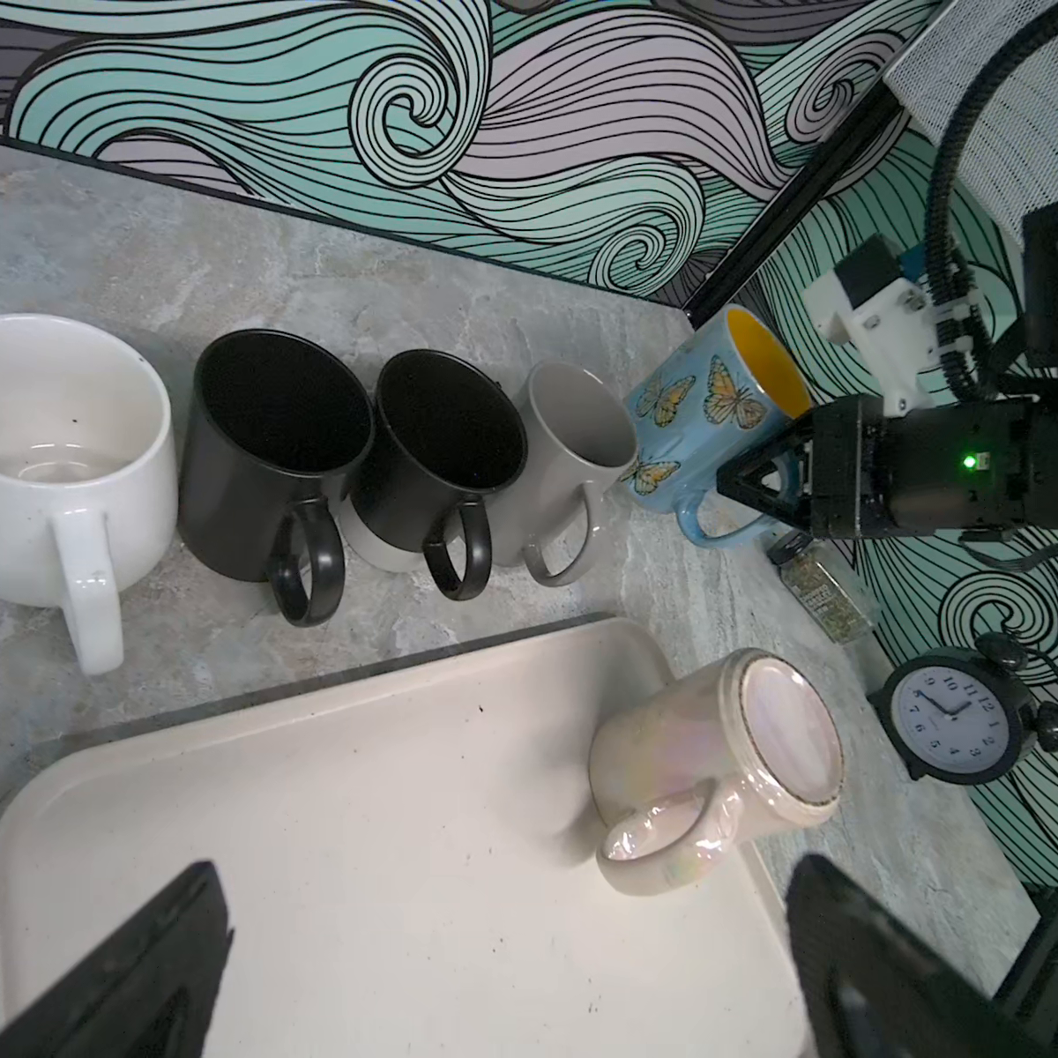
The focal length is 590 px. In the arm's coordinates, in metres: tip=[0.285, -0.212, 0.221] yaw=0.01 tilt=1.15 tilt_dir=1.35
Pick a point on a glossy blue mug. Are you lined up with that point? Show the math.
Glossy blue mug: pixel (704, 411)
Where the gripper would land if it went straight down: (259, 966)
Error right in the picture ~ 0.176 m
Error up in the picture ~ 0.258 m
Picture right, in the arm's axes = (cos(yaw), sin(yaw)) = (cos(0.01), sin(0.01)) = (1.000, 0.010)
Picture up, in the arm's axes = (-sin(yaw), cos(yaw)) = (-0.010, 1.000)
Move = error right * picture right + error up * picture up = 0.176 * (1.000, 0.010) + 0.258 * (-0.010, 1.000) = (0.173, 0.260) m
New position = tip + move = (0.285, -0.212) + (0.173, 0.260) = (0.458, 0.048) m
Length of the move = sqrt(0.173**2 + 0.260**2) = 0.312 m
Lined up (within 0.02 m)? 0.312 >= 0.02, so no
